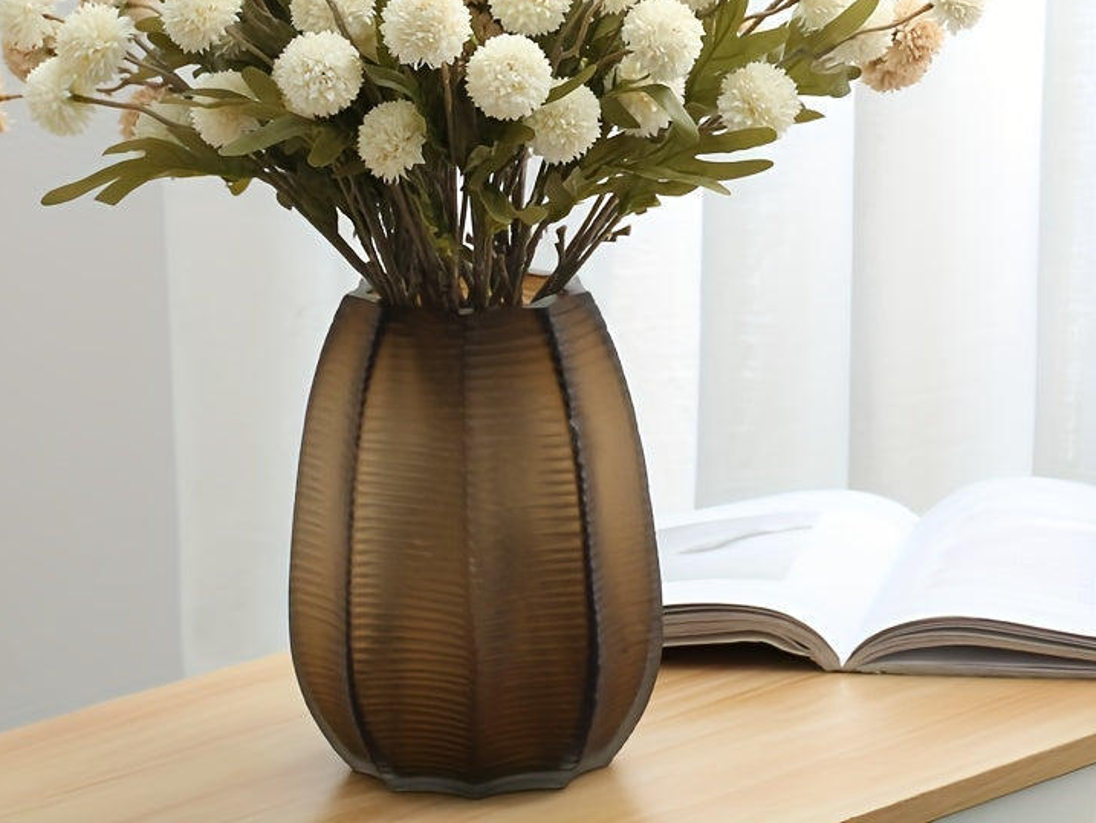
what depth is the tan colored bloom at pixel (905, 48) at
131.0 cm.
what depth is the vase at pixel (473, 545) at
128.9 cm.
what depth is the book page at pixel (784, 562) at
157.0 cm.
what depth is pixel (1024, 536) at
158.7 cm.
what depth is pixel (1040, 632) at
144.0 cm.
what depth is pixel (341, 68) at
121.1 cm.
